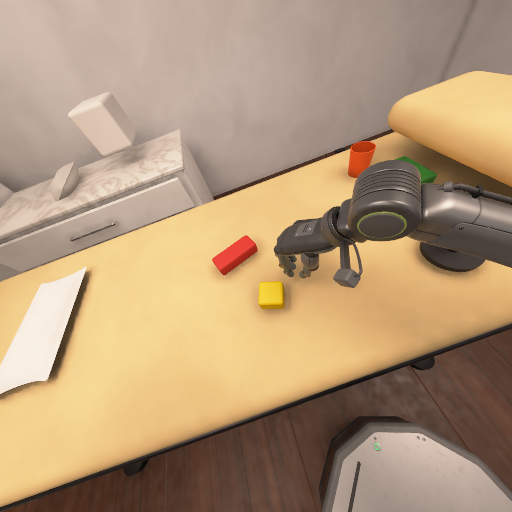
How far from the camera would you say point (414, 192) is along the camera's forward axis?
0.20 metres

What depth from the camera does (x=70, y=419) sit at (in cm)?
41.4

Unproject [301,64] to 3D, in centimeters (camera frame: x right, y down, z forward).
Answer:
(36.4, -153.0, 148.6)

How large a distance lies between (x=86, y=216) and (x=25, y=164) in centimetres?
102.3

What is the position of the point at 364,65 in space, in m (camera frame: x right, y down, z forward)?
(0.935, -1.642, 1.602)

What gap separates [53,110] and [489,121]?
2.26 meters

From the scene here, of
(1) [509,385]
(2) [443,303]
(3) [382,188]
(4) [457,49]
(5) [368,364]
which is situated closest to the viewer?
(3) [382,188]

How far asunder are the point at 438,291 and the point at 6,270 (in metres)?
2.70

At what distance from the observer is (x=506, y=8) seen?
1.35 m

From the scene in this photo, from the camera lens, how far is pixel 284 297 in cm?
45.2

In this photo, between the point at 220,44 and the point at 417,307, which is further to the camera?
the point at 220,44

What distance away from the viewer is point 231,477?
2.767ft

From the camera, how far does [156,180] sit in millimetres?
1114

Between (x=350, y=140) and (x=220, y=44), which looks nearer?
(x=220, y=44)

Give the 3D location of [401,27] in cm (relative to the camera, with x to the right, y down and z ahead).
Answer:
(115.9, -182.1, 148.2)

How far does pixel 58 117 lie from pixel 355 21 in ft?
7.52

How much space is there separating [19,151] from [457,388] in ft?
10.22

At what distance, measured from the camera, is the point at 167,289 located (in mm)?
560

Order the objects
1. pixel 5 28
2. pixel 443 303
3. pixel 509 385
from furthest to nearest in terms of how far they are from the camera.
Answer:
pixel 5 28, pixel 509 385, pixel 443 303

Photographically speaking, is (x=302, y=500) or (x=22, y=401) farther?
(x=302, y=500)

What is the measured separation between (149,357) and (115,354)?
4.11 inches

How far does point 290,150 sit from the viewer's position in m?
1.99

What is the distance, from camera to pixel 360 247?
494 mm
